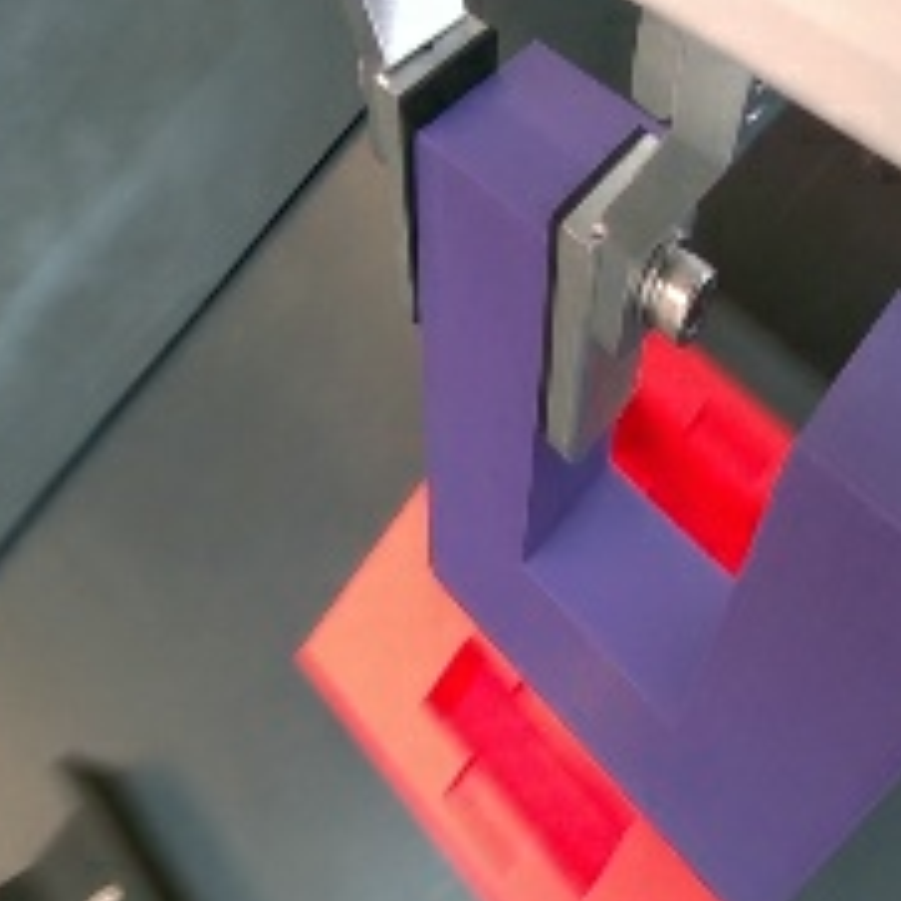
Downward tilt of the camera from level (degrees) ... 62
